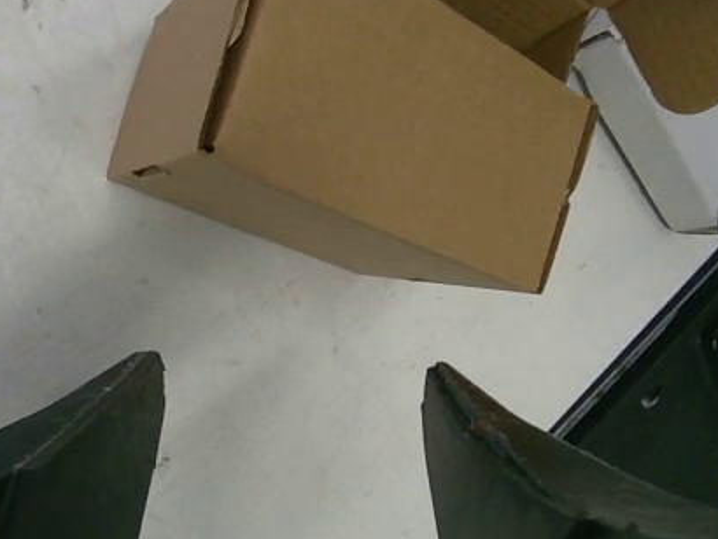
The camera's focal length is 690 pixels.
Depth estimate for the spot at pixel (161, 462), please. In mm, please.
240 mm.
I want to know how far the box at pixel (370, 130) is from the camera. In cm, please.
16.9 cm.
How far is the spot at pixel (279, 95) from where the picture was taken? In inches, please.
6.1 in.
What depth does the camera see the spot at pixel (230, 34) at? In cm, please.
15.3 cm.
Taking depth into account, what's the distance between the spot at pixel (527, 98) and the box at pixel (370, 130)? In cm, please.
5.1 cm.
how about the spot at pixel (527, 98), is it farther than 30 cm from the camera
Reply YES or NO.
NO.
